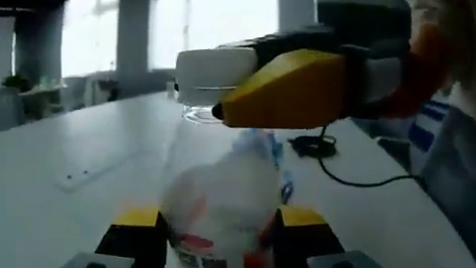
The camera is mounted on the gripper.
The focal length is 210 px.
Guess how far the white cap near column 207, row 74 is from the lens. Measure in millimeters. 71 millimeters
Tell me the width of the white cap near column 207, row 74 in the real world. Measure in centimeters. 1.8 centimeters
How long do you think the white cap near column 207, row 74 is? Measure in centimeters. 2.7 centimeters
